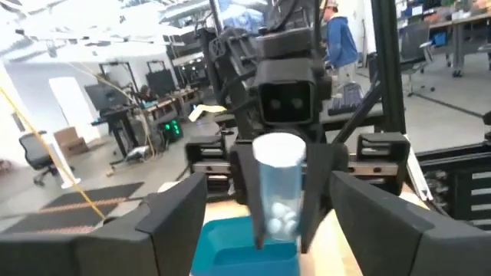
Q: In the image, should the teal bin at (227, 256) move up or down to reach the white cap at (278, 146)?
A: up
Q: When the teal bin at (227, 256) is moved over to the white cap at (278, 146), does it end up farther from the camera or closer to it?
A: closer
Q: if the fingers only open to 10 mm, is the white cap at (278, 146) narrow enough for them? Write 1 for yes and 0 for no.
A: 0
